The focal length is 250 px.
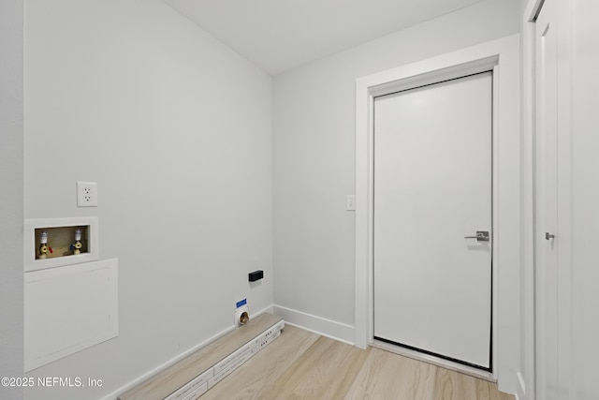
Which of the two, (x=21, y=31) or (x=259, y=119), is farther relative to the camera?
(x=259, y=119)

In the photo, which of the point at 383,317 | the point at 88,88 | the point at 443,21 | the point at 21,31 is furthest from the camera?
the point at 383,317

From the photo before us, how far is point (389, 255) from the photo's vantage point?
1.98 m

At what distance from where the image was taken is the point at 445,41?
5.48 feet

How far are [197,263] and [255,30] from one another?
5.74 ft

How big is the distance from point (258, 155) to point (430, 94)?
4.83 feet

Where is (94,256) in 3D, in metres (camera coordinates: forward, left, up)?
(1.29, 1.05, -0.29)

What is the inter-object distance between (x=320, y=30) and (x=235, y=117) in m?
0.92

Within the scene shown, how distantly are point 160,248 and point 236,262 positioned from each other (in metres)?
0.67

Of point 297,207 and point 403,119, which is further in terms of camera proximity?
point 297,207

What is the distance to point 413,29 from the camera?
5.84 ft

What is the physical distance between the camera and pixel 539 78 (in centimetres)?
122

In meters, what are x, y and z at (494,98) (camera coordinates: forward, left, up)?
(1.57, -1.22, 0.63)

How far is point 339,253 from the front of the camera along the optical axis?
2115 millimetres

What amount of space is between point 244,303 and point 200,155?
4.23ft

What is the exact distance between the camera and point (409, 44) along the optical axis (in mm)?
1797

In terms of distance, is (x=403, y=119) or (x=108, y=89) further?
(x=403, y=119)

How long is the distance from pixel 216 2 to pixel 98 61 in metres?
0.79

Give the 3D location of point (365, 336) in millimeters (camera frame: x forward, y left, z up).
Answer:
(1955, -513, -1062)

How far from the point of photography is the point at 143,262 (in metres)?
1.49

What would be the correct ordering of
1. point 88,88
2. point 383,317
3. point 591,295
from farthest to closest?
1. point 383,317
2. point 88,88
3. point 591,295

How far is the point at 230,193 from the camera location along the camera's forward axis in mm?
2070

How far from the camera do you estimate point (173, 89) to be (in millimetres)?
1653
